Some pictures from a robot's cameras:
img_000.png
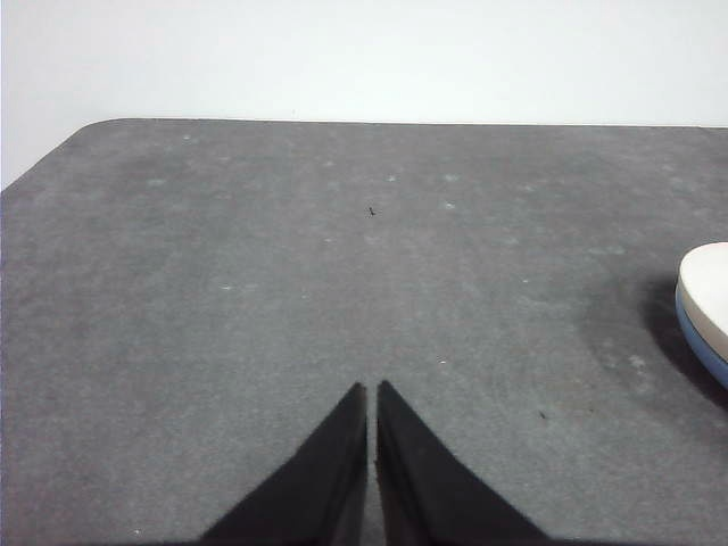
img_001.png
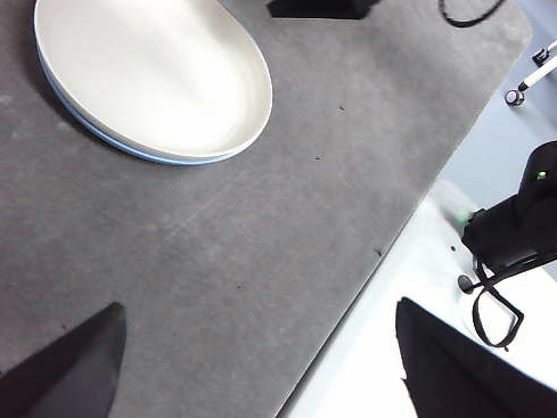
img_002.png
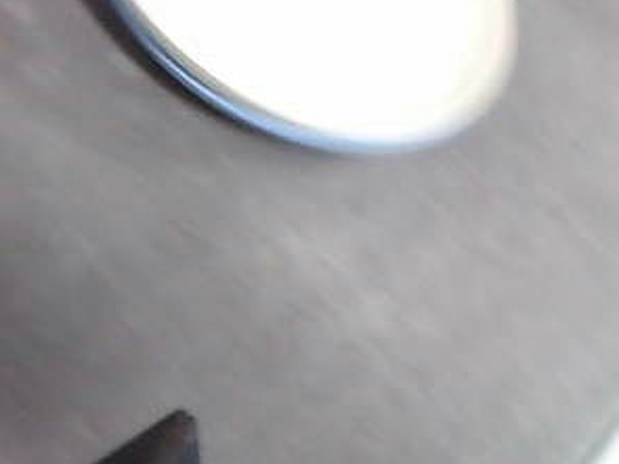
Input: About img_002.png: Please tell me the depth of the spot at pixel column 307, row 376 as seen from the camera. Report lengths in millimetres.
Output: 379 mm.
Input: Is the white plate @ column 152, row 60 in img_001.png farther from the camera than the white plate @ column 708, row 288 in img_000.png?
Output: Yes.
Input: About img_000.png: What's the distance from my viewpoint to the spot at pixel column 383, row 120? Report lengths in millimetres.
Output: 705 mm.
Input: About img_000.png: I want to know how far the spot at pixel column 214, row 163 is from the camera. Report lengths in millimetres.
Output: 562 mm.
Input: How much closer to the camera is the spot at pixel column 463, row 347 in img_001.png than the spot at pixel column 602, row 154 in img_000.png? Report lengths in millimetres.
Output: 541 mm.
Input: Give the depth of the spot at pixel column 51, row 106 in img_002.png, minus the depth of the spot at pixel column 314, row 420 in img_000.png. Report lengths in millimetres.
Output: 114 mm.
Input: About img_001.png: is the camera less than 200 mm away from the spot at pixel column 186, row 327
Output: No.
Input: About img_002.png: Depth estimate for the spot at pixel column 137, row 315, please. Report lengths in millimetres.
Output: 364 mm.
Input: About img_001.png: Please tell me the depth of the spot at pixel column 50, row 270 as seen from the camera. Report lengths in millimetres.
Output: 336 mm.
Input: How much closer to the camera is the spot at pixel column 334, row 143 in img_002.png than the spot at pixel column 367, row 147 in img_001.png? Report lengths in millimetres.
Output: 126 mm.
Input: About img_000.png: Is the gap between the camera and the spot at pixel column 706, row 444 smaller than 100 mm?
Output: No.
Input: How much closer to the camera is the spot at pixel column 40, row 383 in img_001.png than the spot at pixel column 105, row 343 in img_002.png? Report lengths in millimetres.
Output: 271 mm.
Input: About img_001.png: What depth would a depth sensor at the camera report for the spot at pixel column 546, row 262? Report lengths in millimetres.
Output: 475 mm.
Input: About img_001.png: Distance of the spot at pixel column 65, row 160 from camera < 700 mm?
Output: Yes.
